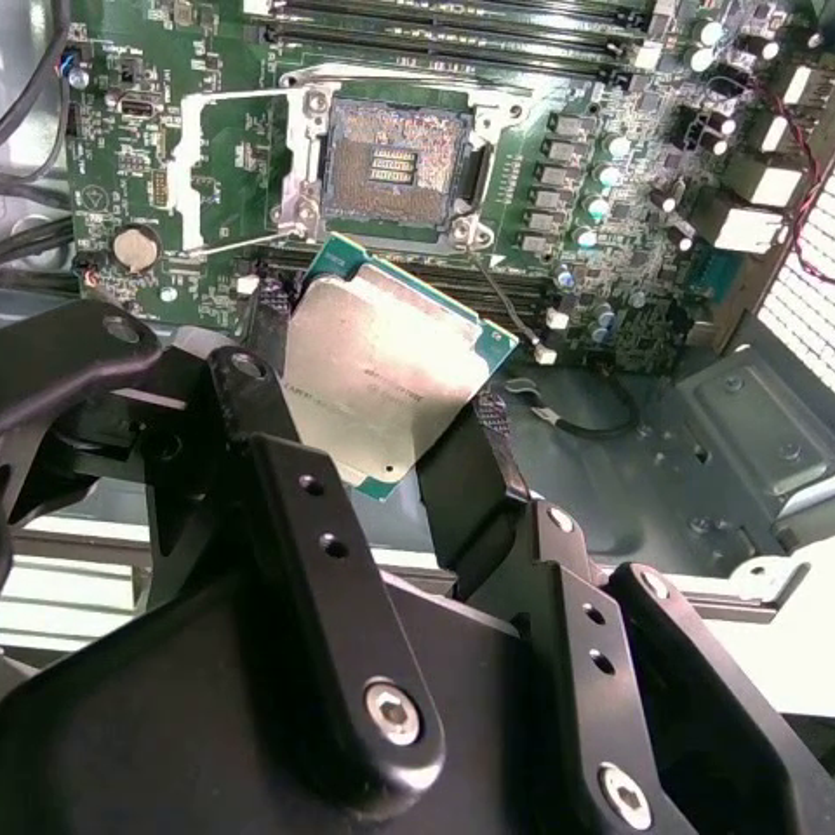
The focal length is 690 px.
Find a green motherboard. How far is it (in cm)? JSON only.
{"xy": [541, 148], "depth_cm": 29.2}
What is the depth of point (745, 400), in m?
0.276
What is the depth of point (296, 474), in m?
0.090
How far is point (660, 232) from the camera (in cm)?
31.4
